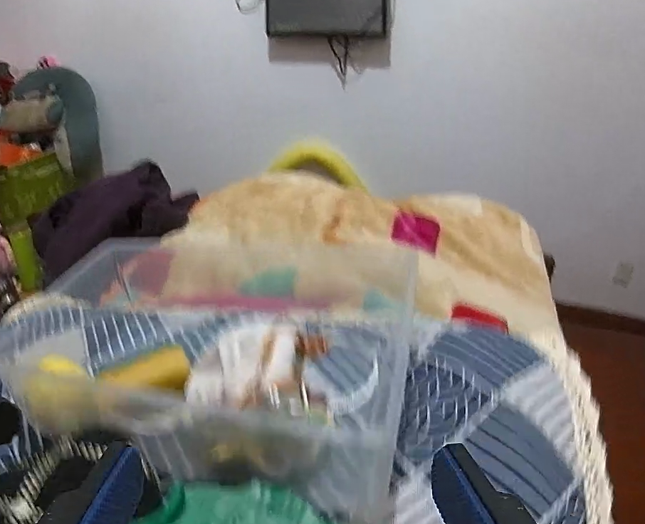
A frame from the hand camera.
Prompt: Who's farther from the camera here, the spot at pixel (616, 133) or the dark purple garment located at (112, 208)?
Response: the spot at pixel (616, 133)

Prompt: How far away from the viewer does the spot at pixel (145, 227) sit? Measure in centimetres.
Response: approx. 76.9cm

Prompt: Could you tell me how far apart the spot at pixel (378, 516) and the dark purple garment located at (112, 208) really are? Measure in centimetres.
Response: approx. 72.3cm

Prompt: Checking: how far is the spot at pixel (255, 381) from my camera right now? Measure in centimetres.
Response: approx. 19.2cm

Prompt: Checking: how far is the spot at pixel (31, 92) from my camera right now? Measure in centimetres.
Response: approx. 147.9cm

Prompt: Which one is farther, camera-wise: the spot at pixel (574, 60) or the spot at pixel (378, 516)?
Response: the spot at pixel (574, 60)

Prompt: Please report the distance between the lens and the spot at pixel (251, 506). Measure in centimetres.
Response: approx. 16.6cm

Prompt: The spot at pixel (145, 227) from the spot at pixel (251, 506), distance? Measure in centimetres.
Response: approx. 69.3cm

